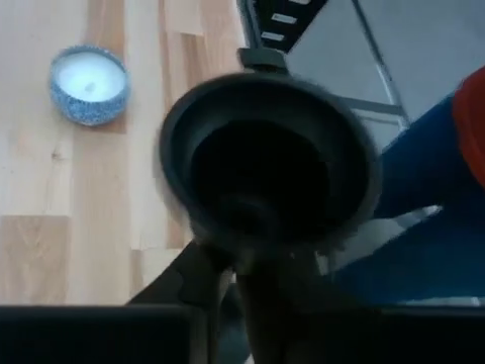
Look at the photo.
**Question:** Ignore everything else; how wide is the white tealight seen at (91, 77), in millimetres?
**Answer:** 56 millimetres.

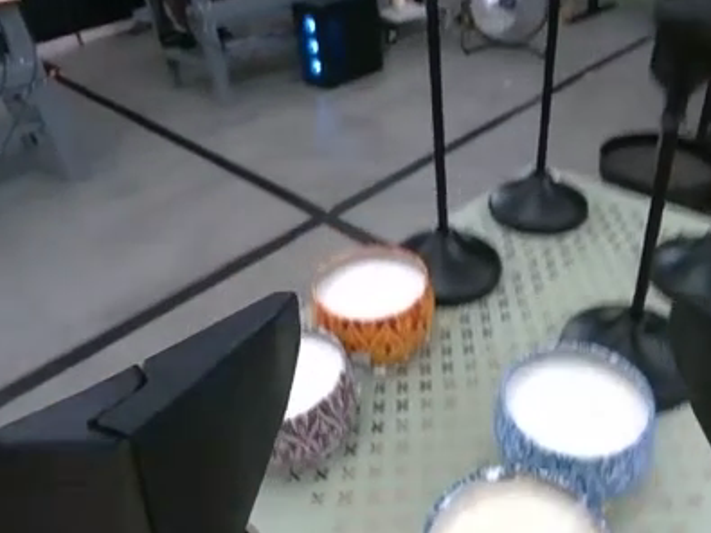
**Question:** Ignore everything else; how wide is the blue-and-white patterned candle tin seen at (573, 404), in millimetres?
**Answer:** 64 millimetres.

